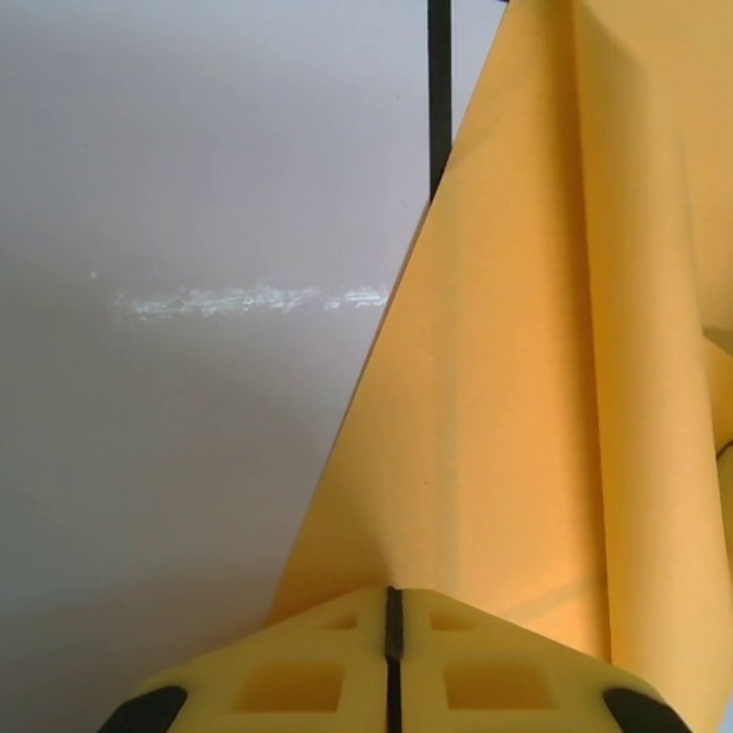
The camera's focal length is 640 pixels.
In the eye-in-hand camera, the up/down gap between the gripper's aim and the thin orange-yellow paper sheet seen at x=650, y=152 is 6.2 centimetres up.
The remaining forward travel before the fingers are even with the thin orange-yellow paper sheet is 3.4 centimetres.
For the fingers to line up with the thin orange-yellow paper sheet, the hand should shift 3.9 centimetres right.
